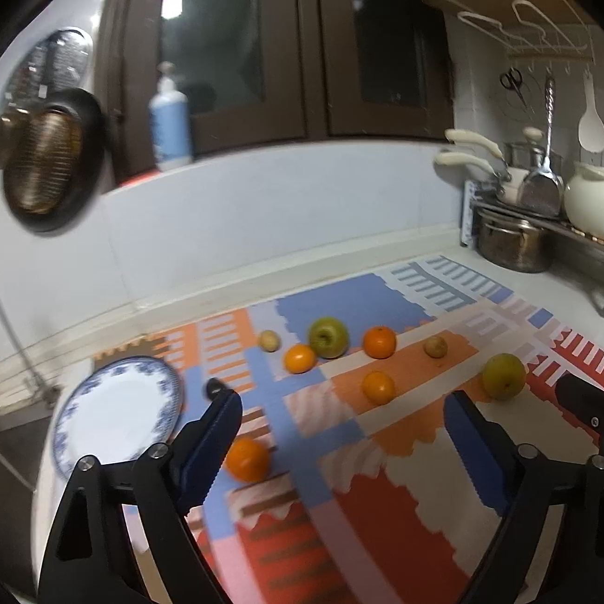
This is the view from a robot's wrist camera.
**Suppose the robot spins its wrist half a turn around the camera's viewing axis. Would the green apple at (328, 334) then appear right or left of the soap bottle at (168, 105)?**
left

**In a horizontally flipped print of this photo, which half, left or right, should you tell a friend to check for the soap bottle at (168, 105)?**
right

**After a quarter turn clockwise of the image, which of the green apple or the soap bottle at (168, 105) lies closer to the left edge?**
the green apple

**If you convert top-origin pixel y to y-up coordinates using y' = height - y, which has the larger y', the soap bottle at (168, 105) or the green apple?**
the soap bottle

